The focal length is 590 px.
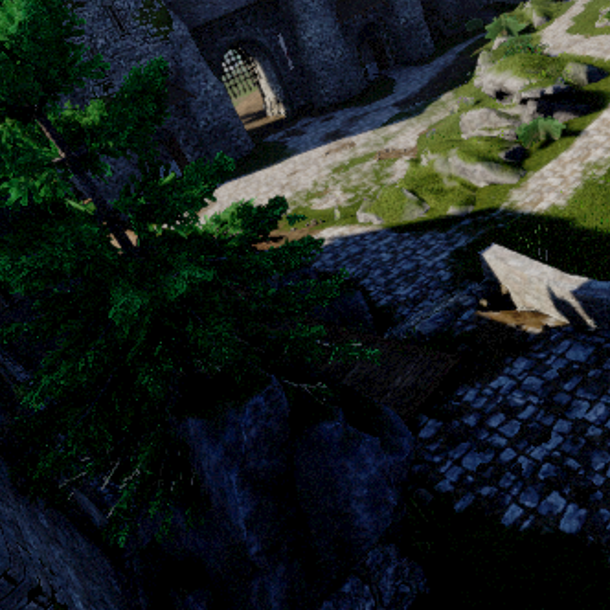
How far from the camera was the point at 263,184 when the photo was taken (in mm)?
36508

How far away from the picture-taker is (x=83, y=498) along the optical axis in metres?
9.42

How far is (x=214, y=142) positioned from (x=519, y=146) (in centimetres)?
2745

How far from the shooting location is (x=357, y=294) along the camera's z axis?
14680 mm

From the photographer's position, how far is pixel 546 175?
1915 cm

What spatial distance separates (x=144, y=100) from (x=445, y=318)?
722cm

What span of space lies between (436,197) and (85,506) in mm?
16001

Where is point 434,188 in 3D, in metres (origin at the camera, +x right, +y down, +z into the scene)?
(4.95, -4.35, 21.57)

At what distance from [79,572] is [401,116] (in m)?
35.3

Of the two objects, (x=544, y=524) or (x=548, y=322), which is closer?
(x=544, y=524)

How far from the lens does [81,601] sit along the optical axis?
6188 millimetres

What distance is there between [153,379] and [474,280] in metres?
11.4

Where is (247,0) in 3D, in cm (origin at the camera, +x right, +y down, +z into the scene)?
(-389, -2276, 4614)

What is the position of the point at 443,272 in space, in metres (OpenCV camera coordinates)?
(4.22, -0.96, 17.12)

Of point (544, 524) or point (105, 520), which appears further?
point (105, 520)

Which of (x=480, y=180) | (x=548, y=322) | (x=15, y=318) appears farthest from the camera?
(x=480, y=180)

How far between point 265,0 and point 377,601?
48.1 m

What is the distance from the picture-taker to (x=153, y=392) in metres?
6.90

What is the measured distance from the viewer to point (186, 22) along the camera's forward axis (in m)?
44.4

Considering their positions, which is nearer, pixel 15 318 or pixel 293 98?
pixel 15 318

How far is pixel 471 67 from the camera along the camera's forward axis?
139 feet

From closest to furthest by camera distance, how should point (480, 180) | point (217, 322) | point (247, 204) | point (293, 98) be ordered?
point (217, 322) → point (247, 204) → point (480, 180) → point (293, 98)

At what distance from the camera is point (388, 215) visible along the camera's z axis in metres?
21.4
